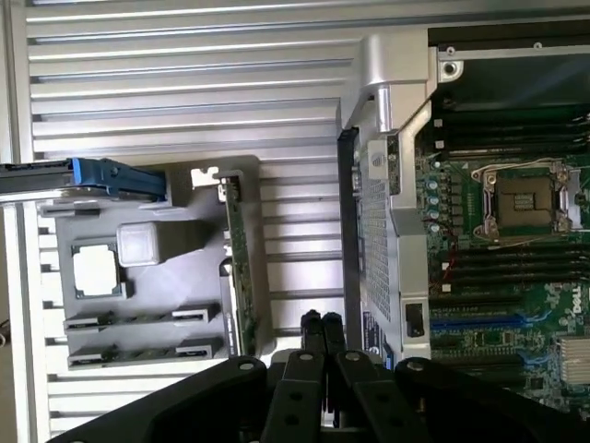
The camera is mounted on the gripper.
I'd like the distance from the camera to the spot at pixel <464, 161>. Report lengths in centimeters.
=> Looks like 35.5 centimeters.
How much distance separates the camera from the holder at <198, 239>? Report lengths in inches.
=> Maybe 13.9 inches.
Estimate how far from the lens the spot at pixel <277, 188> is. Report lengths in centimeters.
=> 37.6 centimeters or so.
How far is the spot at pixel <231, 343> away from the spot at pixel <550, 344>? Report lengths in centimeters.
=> Around 31.4 centimeters.
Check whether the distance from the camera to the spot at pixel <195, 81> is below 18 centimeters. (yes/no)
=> No.
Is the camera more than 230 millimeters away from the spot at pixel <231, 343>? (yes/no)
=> Yes.
